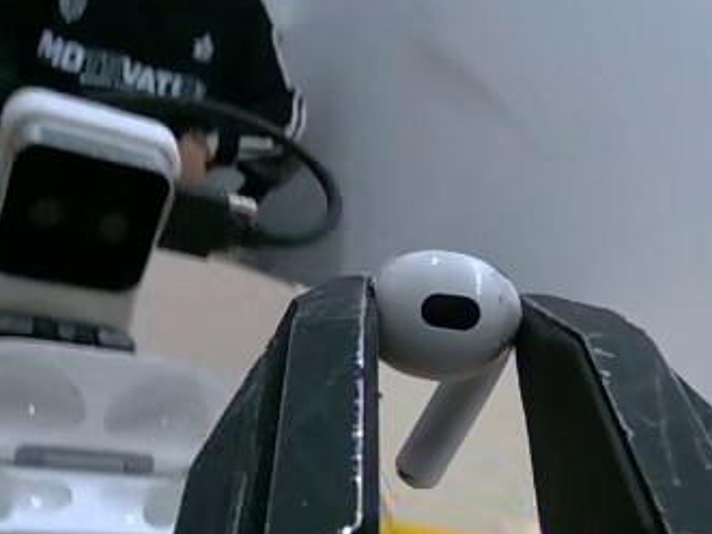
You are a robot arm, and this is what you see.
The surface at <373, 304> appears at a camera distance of 9.4cm.
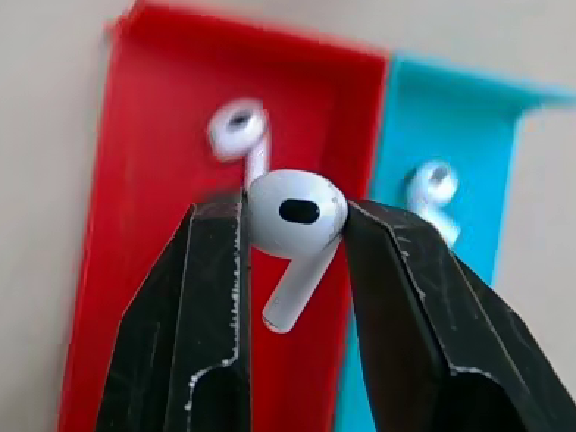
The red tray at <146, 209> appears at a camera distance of 16.9cm.
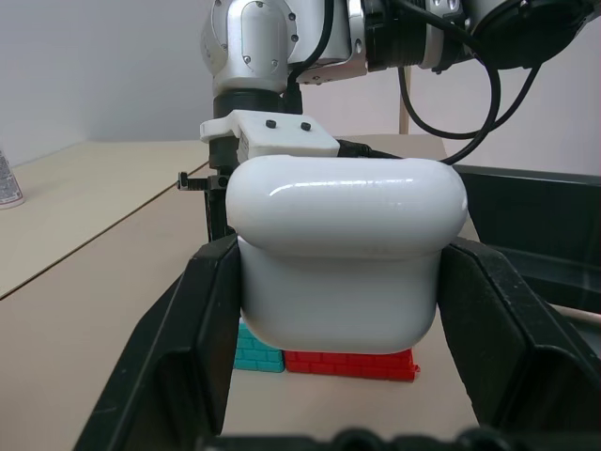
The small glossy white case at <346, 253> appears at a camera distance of 8.1cm.
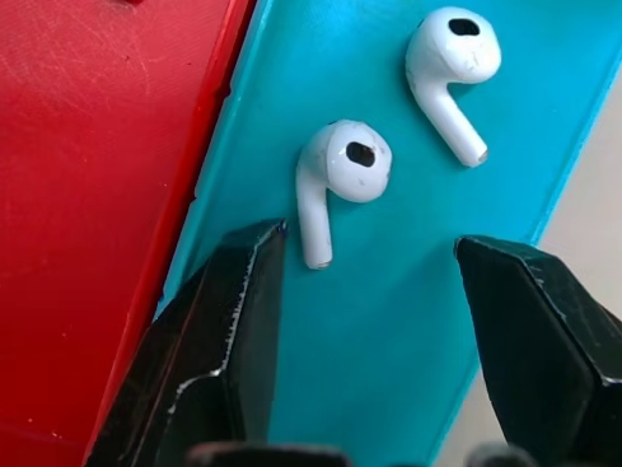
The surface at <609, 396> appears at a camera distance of 5.9cm.
